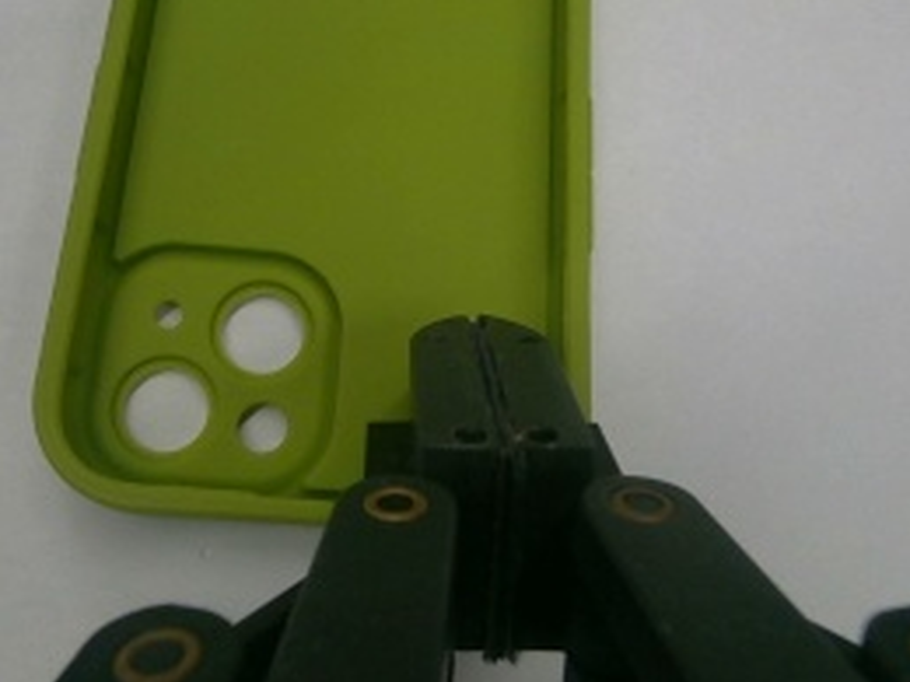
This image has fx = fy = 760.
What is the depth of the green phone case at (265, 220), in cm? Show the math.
Real size ≈ 7.9 cm
Opposite edges: (68, 220), (589, 220)
Size in pixels = 589 - 68 = 521 px
Distance from the camera = focal length × real size / size in pixels = 760 × 7.9 / 521 = 11.5 cm
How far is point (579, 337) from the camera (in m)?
0.116
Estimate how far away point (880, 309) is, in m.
0.129
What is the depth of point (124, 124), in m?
0.120
